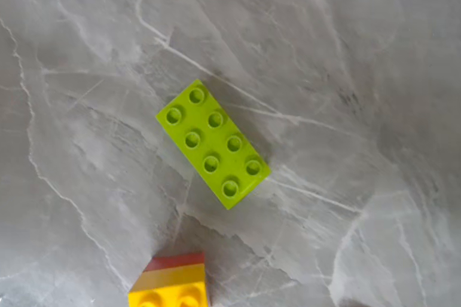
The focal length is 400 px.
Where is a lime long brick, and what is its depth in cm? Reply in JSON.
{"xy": [197, 123], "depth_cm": 22.1}
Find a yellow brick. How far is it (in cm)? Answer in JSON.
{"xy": [168, 295], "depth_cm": 16.1}
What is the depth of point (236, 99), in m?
0.241
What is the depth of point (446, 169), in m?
0.234
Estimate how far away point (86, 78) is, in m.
0.246
